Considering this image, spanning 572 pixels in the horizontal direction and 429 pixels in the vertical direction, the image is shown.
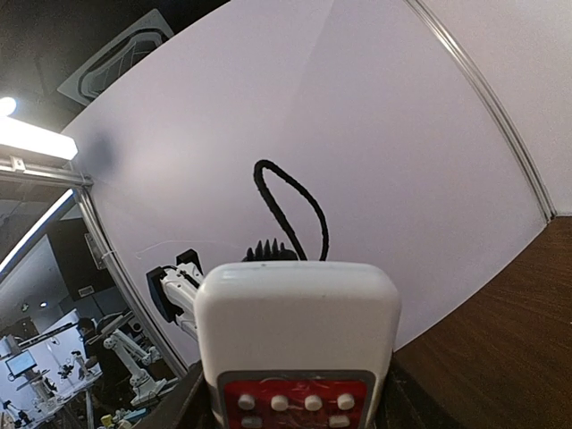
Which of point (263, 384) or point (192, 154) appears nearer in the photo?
point (263, 384)

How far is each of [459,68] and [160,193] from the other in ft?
2.695

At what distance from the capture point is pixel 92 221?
2.162 feet

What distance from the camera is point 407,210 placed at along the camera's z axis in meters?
0.651

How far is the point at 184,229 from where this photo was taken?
662 millimetres

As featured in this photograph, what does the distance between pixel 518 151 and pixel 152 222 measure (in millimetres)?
941

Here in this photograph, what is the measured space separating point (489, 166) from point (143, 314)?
932mm

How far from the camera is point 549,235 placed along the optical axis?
0.526 metres

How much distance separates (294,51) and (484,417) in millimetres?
801

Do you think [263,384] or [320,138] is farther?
[320,138]

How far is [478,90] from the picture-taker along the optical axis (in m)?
0.643

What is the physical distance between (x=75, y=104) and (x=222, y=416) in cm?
248.9

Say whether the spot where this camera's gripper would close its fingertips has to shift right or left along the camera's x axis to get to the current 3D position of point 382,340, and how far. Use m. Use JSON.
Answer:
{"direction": "right", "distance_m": 0.023}

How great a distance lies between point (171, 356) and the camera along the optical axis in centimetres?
64.4

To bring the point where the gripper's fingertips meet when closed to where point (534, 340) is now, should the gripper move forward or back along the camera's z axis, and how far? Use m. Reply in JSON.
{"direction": "forward", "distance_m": 0.235}

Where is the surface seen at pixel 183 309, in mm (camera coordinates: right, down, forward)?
(-174, 158, 457)

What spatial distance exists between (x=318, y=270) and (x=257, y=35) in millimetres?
751

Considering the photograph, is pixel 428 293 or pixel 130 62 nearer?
pixel 428 293

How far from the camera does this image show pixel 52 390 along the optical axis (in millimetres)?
2157

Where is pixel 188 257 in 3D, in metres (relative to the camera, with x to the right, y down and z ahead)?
(-0.162, 0.072, 0.461)

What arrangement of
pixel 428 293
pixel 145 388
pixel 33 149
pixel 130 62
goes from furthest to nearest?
1. pixel 130 62
2. pixel 145 388
3. pixel 428 293
4. pixel 33 149

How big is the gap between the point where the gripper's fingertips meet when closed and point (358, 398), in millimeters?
25

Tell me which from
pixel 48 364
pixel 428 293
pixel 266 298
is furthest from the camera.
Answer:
pixel 48 364

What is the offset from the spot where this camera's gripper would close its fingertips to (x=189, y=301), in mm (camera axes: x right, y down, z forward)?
(-140, 68, 299)

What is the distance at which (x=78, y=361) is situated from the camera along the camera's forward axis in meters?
2.649

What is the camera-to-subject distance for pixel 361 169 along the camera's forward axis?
656 mm

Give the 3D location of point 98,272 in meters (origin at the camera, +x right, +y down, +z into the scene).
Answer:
(-0.527, 0.164, 0.710)
